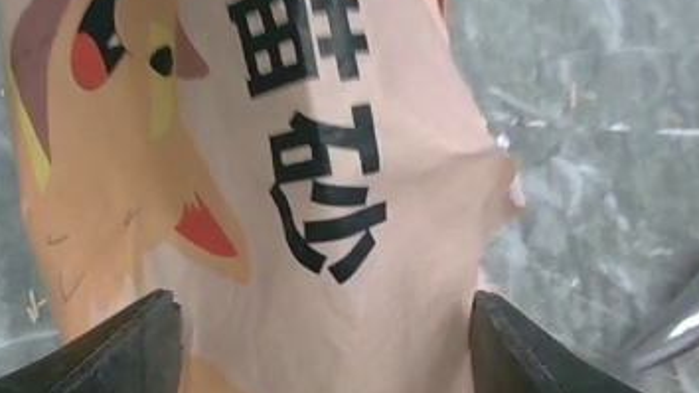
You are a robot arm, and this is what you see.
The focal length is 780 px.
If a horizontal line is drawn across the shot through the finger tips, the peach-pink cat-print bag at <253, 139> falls above it.
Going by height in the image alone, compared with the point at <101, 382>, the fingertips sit higher.
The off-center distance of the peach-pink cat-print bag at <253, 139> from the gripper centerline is 1 cm to the left.
